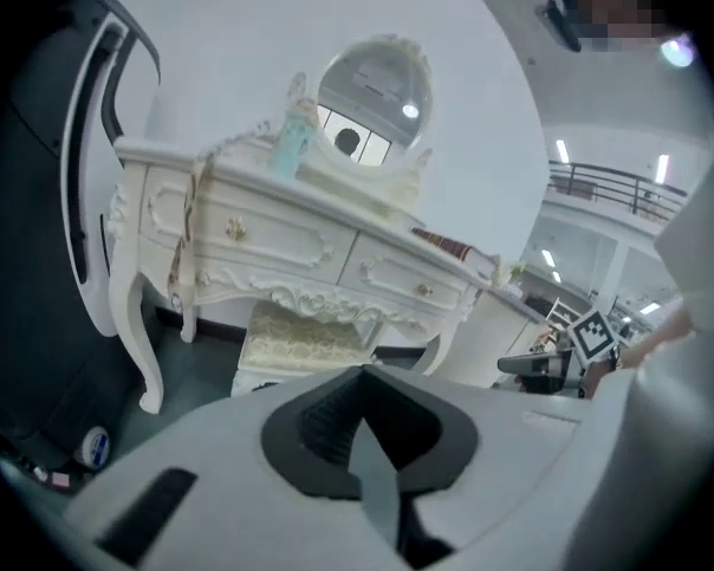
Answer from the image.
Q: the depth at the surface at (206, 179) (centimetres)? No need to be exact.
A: Around 18cm.
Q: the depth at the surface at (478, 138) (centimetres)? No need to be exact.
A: Around 67cm.
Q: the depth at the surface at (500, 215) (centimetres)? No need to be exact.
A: Around 96cm.
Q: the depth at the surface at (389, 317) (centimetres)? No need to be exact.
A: Around 43cm.
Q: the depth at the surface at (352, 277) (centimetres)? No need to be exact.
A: Around 37cm.
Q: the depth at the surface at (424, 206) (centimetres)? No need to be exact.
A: Around 75cm.
